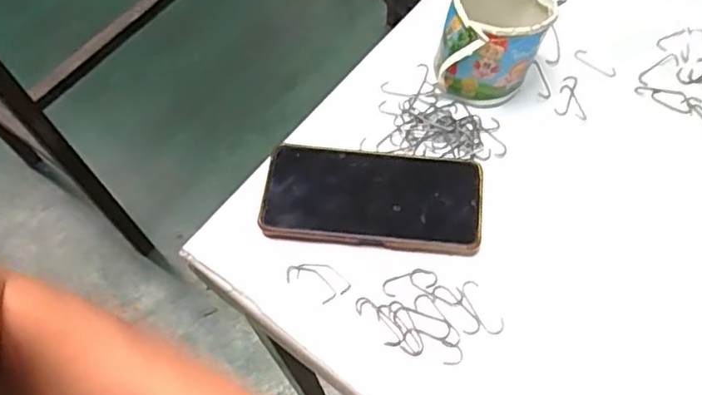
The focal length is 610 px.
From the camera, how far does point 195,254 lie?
477mm

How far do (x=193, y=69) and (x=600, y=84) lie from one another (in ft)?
4.430

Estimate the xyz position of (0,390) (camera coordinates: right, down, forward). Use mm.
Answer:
(-179, 99, 320)

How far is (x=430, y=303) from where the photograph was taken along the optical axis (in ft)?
1.459

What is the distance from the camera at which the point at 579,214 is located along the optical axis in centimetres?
47.5

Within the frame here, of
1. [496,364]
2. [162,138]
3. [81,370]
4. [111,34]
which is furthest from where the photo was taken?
[162,138]

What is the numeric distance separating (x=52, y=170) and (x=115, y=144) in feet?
0.582

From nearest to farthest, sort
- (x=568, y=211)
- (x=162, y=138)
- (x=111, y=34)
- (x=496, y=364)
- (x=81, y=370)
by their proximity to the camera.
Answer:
1. (x=81, y=370)
2. (x=496, y=364)
3. (x=568, y=211)
4. (x=111, y=34)
5. (x=162, y=138)

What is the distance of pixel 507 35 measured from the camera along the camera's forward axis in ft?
1.541

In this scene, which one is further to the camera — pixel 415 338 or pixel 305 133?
pixel 305 133

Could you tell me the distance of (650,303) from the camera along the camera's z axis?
0.439m

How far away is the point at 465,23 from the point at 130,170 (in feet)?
4.303

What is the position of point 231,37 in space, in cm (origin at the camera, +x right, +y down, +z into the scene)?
(-33.1, -44.6, 171.7)

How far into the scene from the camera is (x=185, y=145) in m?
1.651

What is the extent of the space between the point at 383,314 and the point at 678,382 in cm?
20.8

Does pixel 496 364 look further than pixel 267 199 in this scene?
No

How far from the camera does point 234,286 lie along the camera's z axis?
1.507 feet

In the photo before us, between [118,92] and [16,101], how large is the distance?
78.2 centimetres

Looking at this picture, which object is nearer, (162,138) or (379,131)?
(379,131)

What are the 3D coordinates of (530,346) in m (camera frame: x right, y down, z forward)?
(0.127, 0.105, 0.426)

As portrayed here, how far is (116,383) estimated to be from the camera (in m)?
0.309

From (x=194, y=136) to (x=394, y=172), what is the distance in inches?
50.06

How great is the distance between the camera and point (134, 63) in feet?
5.411
